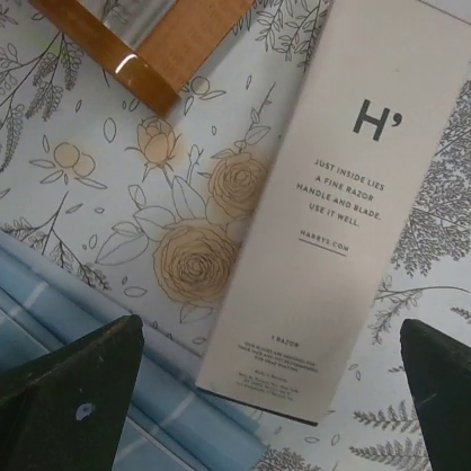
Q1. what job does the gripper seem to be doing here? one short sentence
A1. It seems to be reaching down to pick up the razor box.

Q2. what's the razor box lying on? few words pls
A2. a floral-patterned surface

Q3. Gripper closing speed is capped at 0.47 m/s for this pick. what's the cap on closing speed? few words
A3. 0.47 m/s

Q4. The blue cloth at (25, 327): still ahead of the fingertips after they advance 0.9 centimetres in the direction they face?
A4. Yes.

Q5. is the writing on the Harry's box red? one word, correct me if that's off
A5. Black

